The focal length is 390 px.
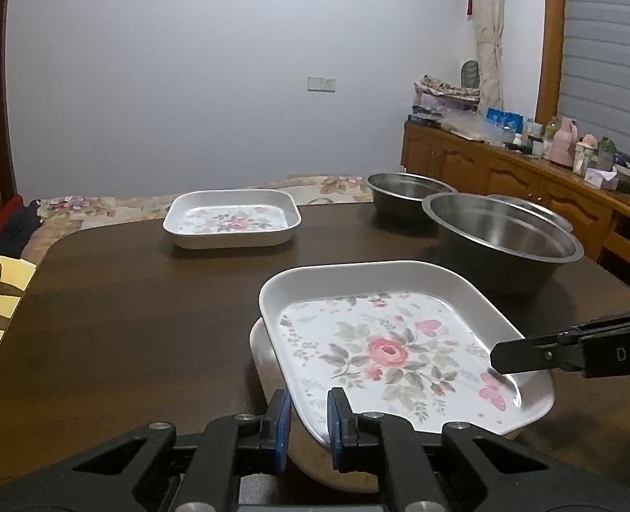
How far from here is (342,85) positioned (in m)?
2.15

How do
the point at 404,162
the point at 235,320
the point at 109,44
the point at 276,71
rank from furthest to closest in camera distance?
the point at 404,162
the point at 276,71
the point at 109,44
the point at 235,320

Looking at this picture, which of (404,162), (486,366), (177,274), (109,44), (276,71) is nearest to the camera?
(486,366)

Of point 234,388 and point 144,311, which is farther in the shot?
point 144,311

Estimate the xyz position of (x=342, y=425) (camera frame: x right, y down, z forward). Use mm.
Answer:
(8, 47, 102)

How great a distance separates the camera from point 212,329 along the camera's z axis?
0.27 metres

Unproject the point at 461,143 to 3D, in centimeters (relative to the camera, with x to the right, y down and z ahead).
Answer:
(75.8, -60.3, 187.6)

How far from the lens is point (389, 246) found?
0.41 m

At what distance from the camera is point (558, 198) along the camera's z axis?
1.31 meters

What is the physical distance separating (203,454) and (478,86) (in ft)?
7.99

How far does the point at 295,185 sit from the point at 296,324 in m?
1.35

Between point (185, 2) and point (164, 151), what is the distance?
2.827 feet

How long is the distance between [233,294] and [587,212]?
1399 millimetres

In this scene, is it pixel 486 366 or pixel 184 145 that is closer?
pixel 486 366

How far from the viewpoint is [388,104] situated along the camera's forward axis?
90.08 inches

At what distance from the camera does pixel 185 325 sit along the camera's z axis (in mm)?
270

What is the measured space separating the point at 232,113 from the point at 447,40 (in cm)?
146.4

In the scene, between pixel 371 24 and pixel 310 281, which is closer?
pixel 310 281

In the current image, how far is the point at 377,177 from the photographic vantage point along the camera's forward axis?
0.54 meters

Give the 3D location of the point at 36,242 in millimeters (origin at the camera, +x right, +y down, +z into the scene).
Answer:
(-796, -67, 910)

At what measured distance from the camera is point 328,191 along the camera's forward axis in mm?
1469

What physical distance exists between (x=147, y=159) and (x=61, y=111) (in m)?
0.60

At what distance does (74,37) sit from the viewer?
1.53 m
